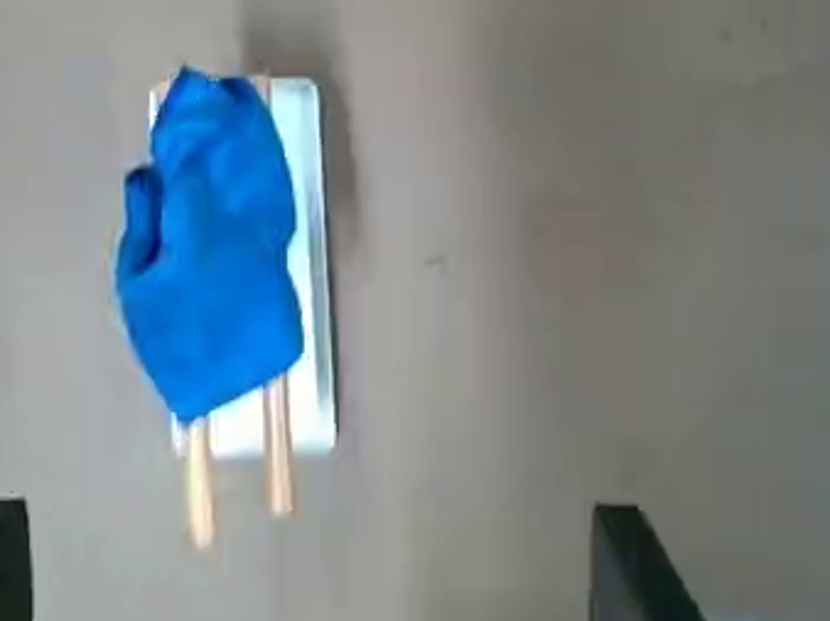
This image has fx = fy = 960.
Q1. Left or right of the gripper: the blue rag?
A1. left

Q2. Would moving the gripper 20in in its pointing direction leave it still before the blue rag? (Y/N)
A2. N

